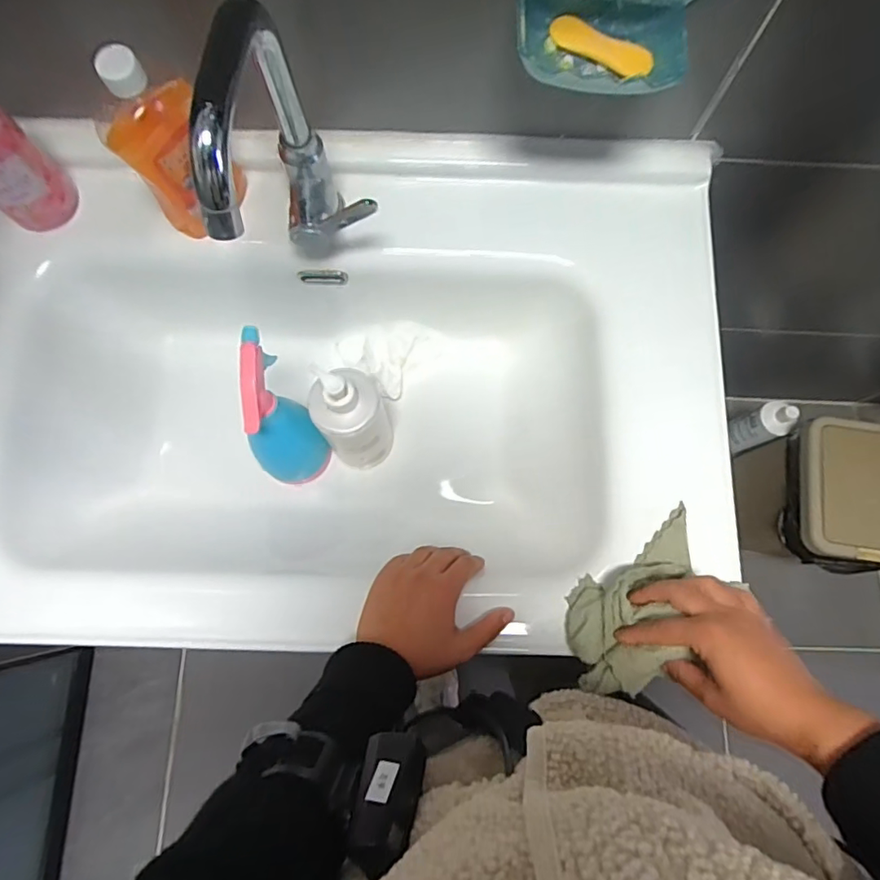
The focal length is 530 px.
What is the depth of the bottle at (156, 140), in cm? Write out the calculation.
Endpoints: (101, 46), (204, 238)
Physical size ~ 18.9 cm
Size in the image = sqrt((204 - 101)**2 + (238 - 46)**2) = 218 px
Distance from the camera = focal length * physical size / size in the image = 530 * 18.9 / 218 = 45.9 cm
